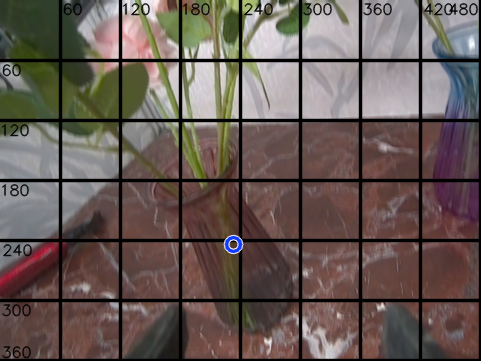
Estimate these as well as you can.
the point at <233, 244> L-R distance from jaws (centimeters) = left by 4.6
